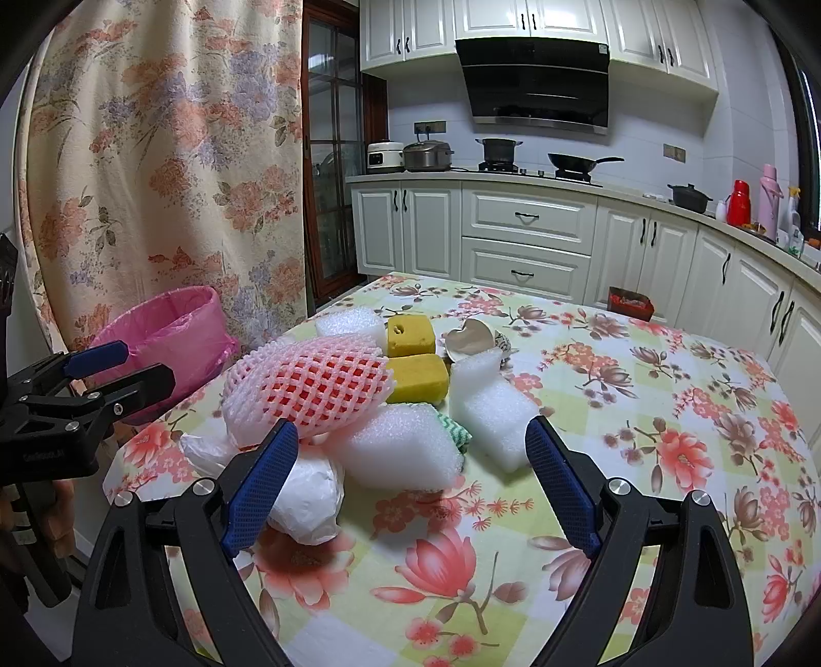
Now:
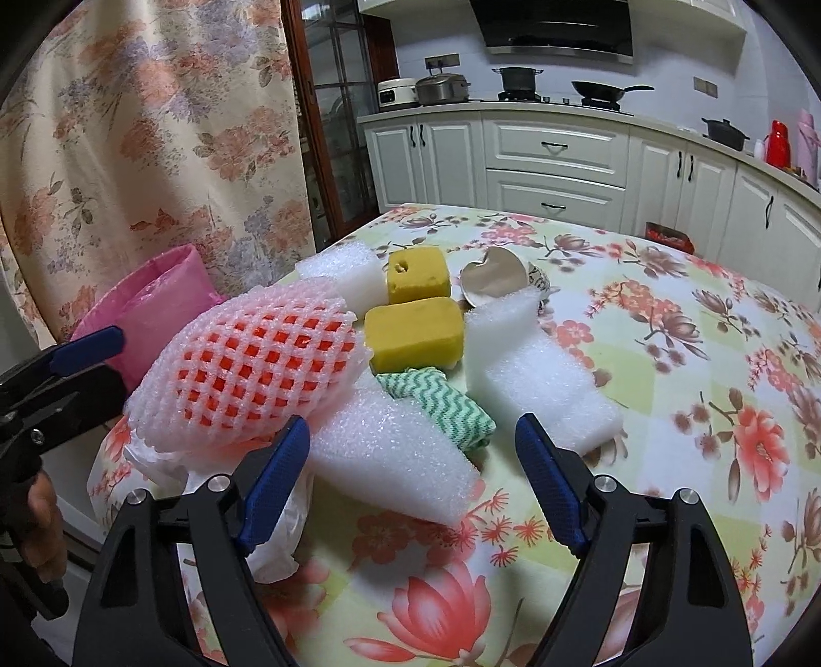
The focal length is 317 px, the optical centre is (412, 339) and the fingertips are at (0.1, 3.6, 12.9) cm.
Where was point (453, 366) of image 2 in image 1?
[439, 402]
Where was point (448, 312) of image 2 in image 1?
[437, 365]
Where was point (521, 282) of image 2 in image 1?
[489, 344]
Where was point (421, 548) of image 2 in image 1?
[423, 519]
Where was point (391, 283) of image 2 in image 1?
[391, 342]
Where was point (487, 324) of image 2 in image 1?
[466, 371]
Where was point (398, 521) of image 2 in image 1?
[405, 502]
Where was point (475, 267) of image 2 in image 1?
[456, 333]
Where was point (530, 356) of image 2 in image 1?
[494, 394]
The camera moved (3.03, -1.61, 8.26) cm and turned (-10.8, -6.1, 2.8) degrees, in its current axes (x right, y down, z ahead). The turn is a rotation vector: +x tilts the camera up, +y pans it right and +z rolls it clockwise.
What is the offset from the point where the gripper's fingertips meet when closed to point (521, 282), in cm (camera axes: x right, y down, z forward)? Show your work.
In image 1: (489, 344)
Lens distortion: small
Corrected for the turn = (489, 344) rotated by (10.8, 6.1, -2.8) degrees = (526, 278)
Disparity in x = 526 - 521 = 5 px, too small to triangulate
Estimated depth ≈ 21.7 cm
Right of the camera ≈ 7.9 cm
Down from the camera ≈ -4.1 cm
From the fingertips = (right, down, depth) - fingertips = (7.9, -4.1, 21.7) - (0.1, 3.6, 12.9) = (7.8, -7.7, 8.8) cm
Is that point where the fingertips would close? no
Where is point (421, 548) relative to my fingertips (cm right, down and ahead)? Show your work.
In image 1: (423, 519)
Lens distortion: noticeable, but triangulation still works here
Corrected for the turn = (423, 519) rotated by (10.8, 6.1, -2.8) degrees = (462, 447)
Disparity in y = 447 - 548 = -101 px
Pixels from centre = 447 - 339 = 108 px
Depth = (focal length × move down - pixels from centre × move ahead) / disparity = (317 × (-1.61) - 108 × 8.26) / (-101) = (-510.37 - 892.08) / (-101) = -1402.45 / (-101) = 13.9 cm
Right of the camera ≈ 0.4 cm
Down from the camera ≈ 10.9 cm
From the fingertips = (right, down, depth) - fingertips = (0.4, 10.9, 13.9) - (0.1, 3.6, 12.9) = (0.3, 7.3, 1.0) cm
Is that point where the fingertips would close? no
